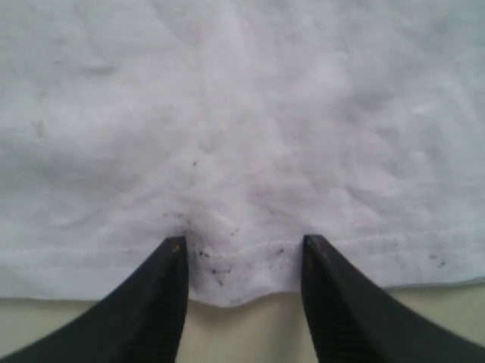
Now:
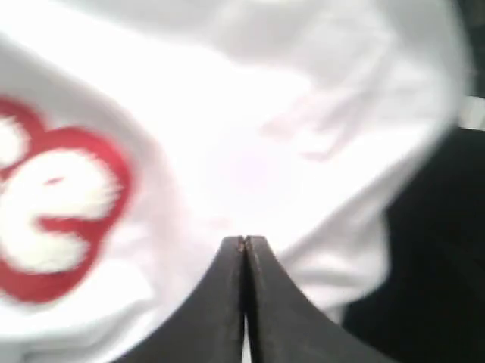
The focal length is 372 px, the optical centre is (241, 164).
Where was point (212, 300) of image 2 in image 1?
on the gripper
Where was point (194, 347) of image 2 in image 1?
on the gripper
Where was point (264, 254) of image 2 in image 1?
on the gripper
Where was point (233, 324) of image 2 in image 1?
on the gripper
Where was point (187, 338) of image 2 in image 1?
on the gripper
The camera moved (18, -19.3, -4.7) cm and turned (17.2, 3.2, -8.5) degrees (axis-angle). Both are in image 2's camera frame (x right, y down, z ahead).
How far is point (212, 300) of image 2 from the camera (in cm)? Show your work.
In image 1: it moves with the camera, so can't triangulate
Depth: about 7.9 cm
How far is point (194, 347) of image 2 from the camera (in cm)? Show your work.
In image 1: it moves with the camera, so can't triangulate
Depth: about 6.2 cm
